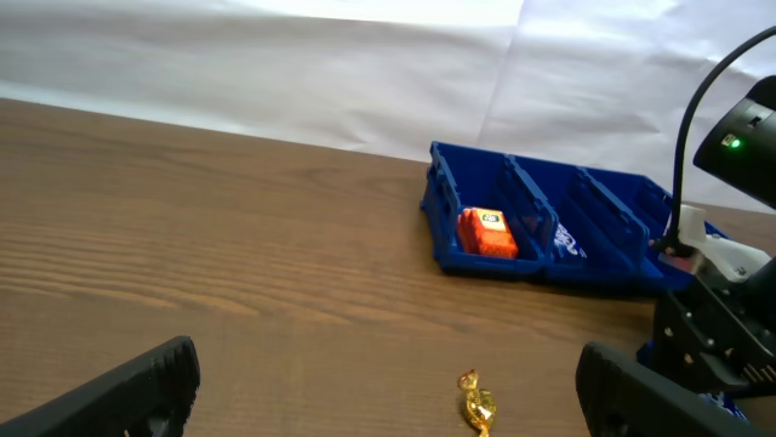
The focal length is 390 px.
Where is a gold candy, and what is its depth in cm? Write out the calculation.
Pixel: (478, 399)
Edges: (463, 405), (493, 400)
Size in pixels = √((493 - 463)² + (405 - 400)²) = 30 px
Actual size ≈ 2.2 cm
Distance = focal length × actual size / size in pixels = 390 × 2.2 / 30 = 28.6 cm
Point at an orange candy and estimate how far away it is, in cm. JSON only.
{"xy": [483, 231], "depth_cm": 39.3}
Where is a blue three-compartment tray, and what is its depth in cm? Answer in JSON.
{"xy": [610, 205], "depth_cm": 42.7}
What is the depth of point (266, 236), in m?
0.401
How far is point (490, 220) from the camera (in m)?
0.406
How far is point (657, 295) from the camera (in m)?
0.436
